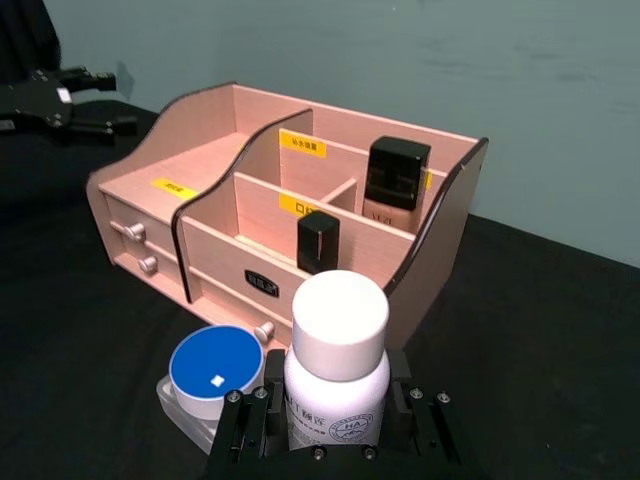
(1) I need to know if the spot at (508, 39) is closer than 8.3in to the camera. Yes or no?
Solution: No
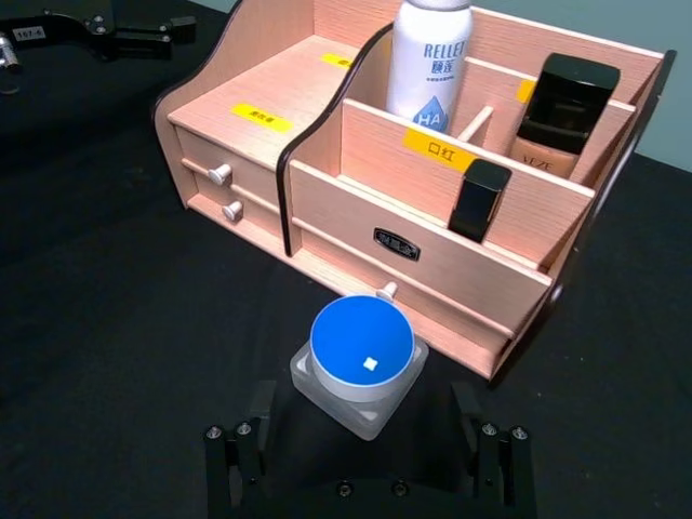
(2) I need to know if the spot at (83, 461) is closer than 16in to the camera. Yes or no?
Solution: Yes
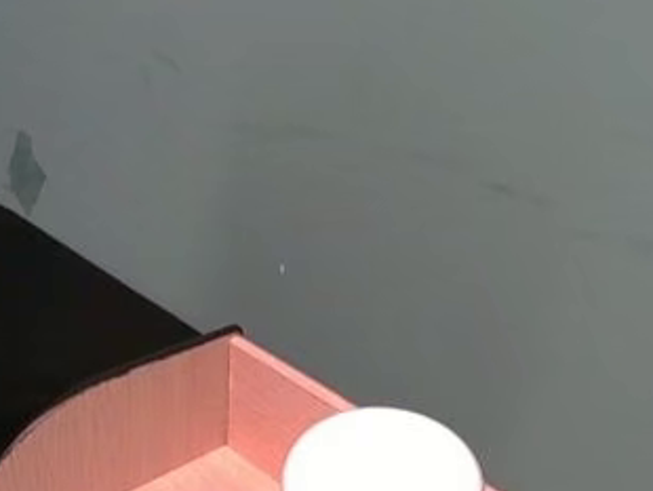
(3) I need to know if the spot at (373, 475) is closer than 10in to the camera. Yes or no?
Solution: Yes
